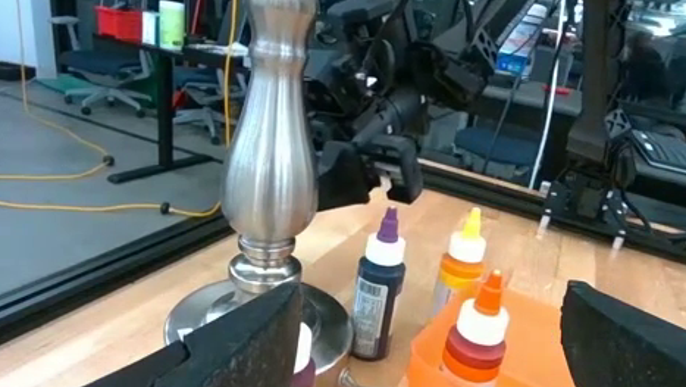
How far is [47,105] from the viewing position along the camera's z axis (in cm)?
361.3

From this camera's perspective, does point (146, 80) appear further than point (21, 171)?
Yes

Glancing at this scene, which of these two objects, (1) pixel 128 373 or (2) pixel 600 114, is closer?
(1) pixel 128 373

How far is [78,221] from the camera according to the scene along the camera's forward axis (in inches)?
84.31

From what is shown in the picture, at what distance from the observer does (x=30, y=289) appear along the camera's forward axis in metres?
0.38

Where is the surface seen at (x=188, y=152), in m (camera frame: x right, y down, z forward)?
(-0.966, -0.255, 3.142)

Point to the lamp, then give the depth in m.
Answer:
(272, 115), 0.280 m

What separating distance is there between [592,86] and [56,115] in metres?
3.68

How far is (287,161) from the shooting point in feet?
0.93

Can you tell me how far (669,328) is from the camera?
0.07m

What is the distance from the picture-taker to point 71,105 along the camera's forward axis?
12.076 ft

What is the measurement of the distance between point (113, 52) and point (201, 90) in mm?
632

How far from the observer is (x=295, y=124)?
0.29m

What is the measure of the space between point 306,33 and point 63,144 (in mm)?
3105

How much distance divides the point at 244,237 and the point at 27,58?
406.6 cm

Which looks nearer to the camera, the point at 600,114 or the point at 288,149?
the point at 288,149

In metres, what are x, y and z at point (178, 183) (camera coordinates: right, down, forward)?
(-0.888, -0.051, 2.700)

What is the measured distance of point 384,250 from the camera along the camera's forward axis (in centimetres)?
33.6

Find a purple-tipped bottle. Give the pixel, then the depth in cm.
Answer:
(384, 284), 33.6 cm
